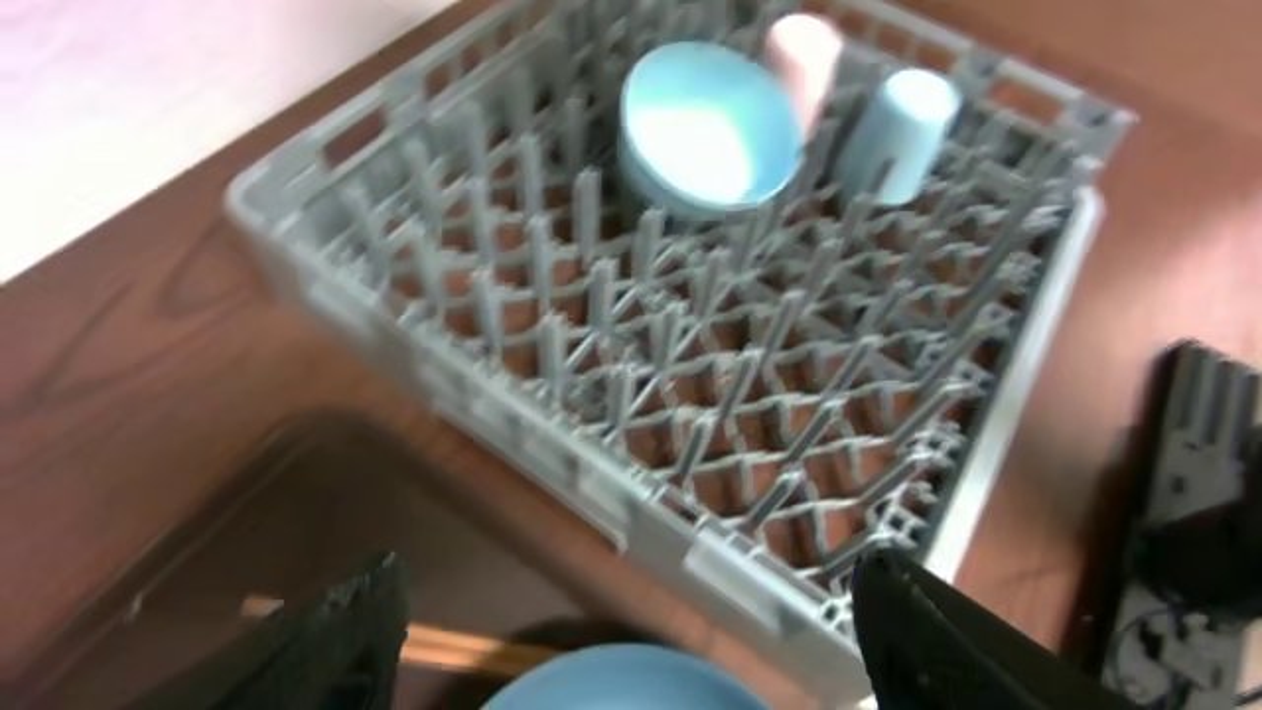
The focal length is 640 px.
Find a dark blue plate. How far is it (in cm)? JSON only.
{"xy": [622, 679], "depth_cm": 33.1}
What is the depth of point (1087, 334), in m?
0.51
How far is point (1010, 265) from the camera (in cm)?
51.2
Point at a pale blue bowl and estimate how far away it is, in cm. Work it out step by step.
Pixel: (704, 129)
Edges: (620, 130), (801, 130)
Apparent span = 801 - 620 = 181 px
Actual span ≈ 11.9 cm
Distance from the camera = focal length × actual span / apparent span = 640 × 11.9 / 181 = 42.1 cm
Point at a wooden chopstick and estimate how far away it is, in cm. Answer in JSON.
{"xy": [464, 641], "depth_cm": 35.8}
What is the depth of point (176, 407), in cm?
42.0
